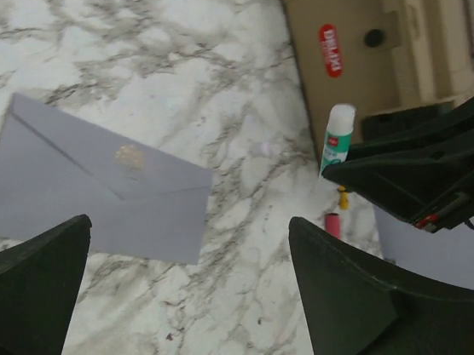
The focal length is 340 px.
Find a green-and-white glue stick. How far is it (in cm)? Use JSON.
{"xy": [340, 127], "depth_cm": 25.0}
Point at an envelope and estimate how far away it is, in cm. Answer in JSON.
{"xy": [61, 167], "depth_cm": 28.2}
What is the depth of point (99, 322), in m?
0.296
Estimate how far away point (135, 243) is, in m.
0.324
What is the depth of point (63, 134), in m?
0.285
